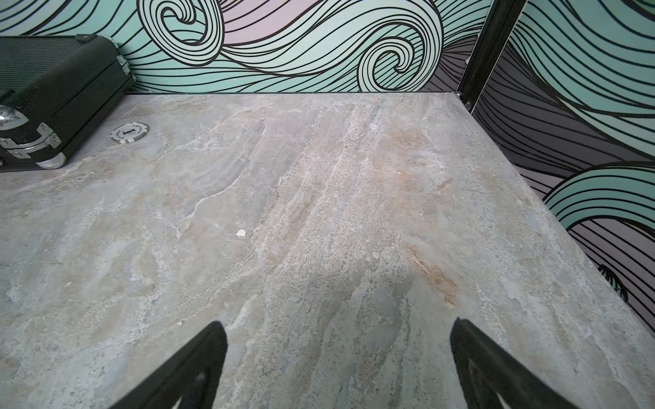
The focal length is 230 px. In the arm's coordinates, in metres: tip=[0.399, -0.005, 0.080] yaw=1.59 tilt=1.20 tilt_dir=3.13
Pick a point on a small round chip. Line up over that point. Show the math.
Small round chip: pixel (129, 132)
Spot straight below the gripper: (325, 367)
Error right in the picture ≈ -0.258 m
Error up in the picture ≈ 0.232 m
Picture right, in the arm's axes = (cos(yaw), sin(yaw)) = (cos(1.59), sin(1.59)) = (-0.019, 1.000)
Picture up, in the arm's axes = (-sin(yaw), cos(yaw)) = (-1.000, -0.019)
Move = error right * picture right + error up * picture up = -0.258 * (-0.019, 1.000) + 0.232 * (-1.000, -0.019) = (-0.227, -0.262) m
New position = tip + move = (0.399, -0.005) + (-0.227, -0.262) = (0.172, -0.267) m
Length of the move = sqrt((-0.227)^2 + (-0.262)^2) = 0.347 m
Lined up before the move (within 0.02 m)? 0.347 >= 0.02, so no
